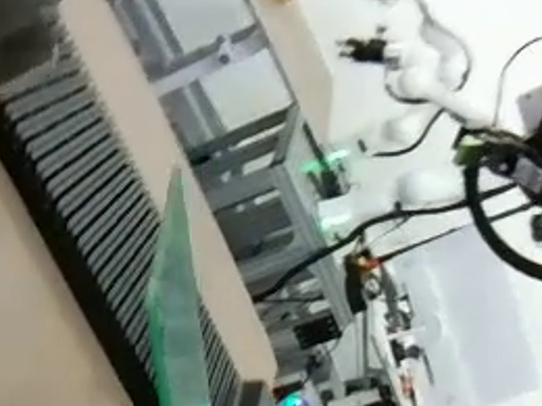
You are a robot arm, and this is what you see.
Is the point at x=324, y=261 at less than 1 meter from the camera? No.
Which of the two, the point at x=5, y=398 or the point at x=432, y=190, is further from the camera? point at x=432, y=190
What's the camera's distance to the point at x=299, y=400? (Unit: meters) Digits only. 2.80
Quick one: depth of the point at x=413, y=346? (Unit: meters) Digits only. 2.55
